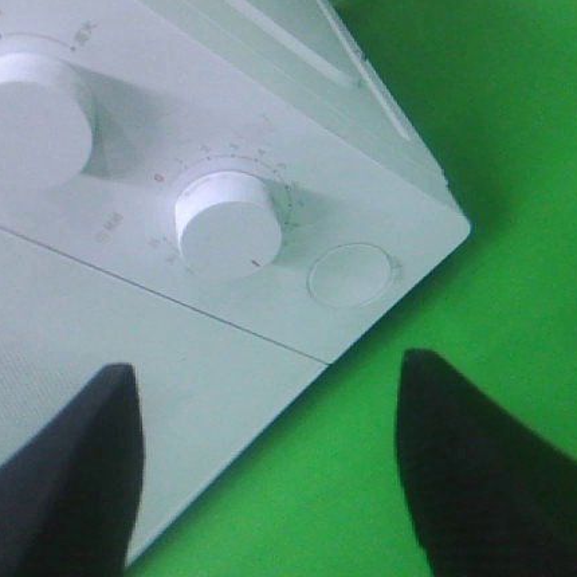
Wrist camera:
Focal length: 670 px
(1) Is more or less of the white knob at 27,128 found on the photo's left half than on its right half?
[A] less
[B] more
Solution: [B] more
(2) From the camera's perspective, is 'to the right of the white knob' a wrong description of where the round button at 352,274 is?
[A] yes
[B] no
Solution: [B] no
(3) If a printer prints this photo starting from its bottom edge, which of the round button at 352,274 or the white knob gets printed first?
[A] the white knob
[B] the round button
Solution: [B] the round button
